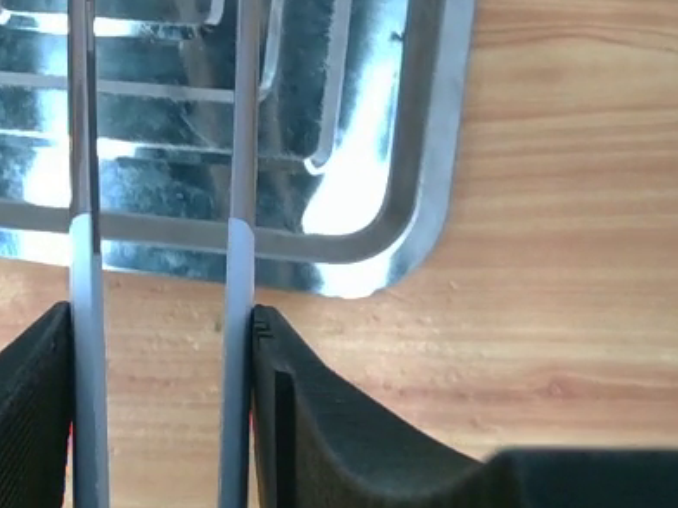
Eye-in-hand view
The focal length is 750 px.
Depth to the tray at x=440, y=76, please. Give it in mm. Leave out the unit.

261

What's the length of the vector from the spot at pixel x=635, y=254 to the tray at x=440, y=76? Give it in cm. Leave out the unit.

9.2

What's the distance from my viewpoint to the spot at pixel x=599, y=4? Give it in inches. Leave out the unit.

10.5

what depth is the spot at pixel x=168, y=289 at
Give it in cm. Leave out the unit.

27.5

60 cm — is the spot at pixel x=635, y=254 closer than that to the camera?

yes

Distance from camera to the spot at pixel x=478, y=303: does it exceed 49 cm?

no

